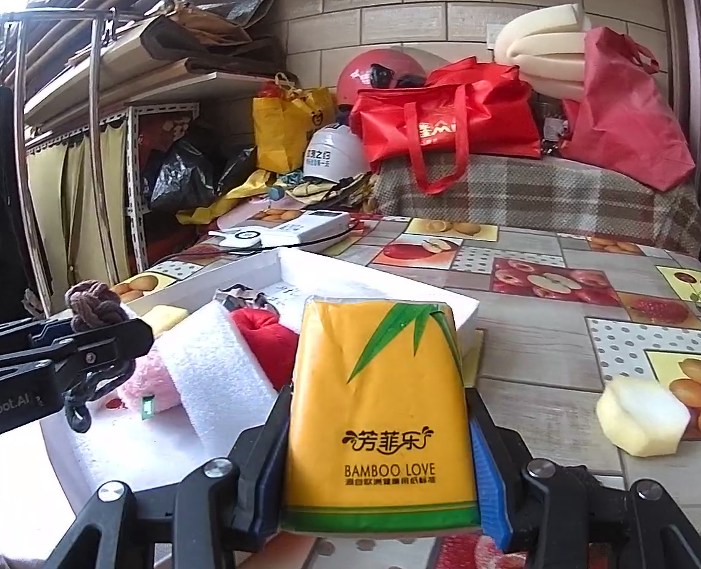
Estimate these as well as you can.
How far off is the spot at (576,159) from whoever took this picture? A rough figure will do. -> 67 centimeters
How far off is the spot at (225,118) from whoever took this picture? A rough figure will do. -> 122 centimeters
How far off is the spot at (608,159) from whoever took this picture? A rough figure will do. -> 59 centimeters
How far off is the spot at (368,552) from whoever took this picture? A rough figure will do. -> 14 centimeters
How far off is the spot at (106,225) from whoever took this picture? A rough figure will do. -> 85 centimeters
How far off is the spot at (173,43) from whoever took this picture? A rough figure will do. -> 71 centimeters
